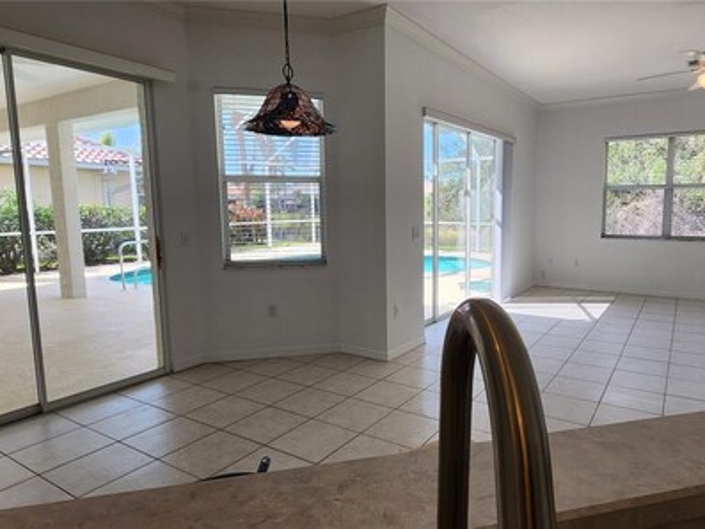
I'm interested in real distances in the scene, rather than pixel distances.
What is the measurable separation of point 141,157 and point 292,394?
85.1 inches

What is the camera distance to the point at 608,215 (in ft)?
20.8

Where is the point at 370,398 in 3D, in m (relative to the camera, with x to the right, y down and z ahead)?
(0.14, 0.92, 3.21)

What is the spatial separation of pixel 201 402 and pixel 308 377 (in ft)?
2.49

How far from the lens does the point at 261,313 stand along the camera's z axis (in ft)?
13.5

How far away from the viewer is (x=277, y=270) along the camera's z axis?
410 centimetres

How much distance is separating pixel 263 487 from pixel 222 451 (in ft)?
6.78

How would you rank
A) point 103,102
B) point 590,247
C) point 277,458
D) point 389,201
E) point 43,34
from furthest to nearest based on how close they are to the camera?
1. point 590,247
2. point 103,102
3. point 389,201
4. point 43,34
5. point 277,458

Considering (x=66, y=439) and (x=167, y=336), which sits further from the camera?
(x=167, y=336)

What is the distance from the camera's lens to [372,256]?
12.9ft

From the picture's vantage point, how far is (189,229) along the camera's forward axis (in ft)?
12.8

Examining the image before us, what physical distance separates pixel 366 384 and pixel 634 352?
7.90 feet

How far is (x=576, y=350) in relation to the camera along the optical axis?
3.93m

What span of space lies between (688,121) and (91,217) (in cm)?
791

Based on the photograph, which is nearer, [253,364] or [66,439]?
[66,439]

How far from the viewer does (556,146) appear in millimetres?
6607

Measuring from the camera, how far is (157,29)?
3620 millimetres

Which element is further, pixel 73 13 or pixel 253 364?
pixel 253 364

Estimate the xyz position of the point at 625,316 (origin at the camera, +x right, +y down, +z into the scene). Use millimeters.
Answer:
(3177, 608, 4983)

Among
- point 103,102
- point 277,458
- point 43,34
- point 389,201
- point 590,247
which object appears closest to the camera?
point 277,458

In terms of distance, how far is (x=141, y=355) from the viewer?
4.34m

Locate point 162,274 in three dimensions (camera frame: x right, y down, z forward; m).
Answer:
(-1.42, 0.08, 3.82)

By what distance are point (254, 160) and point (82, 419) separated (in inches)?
88.0
